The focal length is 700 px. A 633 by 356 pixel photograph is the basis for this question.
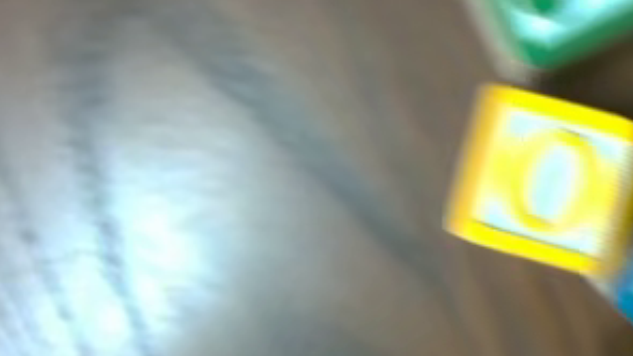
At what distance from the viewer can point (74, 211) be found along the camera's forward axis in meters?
0.18

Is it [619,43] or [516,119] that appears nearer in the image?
[516,119]

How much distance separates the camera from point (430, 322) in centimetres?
15.9

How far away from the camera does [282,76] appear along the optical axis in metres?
0.17

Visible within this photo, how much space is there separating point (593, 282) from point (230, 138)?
0.09 metres

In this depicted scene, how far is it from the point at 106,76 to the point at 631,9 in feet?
0.39

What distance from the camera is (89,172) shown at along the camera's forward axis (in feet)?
0.58

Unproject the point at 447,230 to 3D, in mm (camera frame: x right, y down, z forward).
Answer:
(30, 12, 158)

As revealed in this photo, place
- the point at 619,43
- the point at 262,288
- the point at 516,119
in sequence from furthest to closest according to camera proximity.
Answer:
1. the point at 262,288
2. the point at 619,43
3. the point at 516,119

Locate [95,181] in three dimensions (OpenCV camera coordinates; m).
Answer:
(-0.051, 0.001, 0.177)

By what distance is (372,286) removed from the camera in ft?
0.53

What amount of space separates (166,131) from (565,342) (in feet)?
0.35

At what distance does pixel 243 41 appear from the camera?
16.8 cm

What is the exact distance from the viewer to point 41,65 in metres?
0.18

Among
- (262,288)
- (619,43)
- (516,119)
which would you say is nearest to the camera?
(516,119)

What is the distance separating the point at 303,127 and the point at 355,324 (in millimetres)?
48

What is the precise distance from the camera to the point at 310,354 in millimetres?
166

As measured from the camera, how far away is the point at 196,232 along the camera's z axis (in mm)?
172

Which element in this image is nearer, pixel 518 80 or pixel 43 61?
pixel 518 80

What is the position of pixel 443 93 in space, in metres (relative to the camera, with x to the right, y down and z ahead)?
(0.029, -0.019, 0.158)

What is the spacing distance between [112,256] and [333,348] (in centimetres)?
5.8

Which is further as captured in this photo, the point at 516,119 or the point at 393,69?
the point at 393,69

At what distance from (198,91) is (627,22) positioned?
96 mm
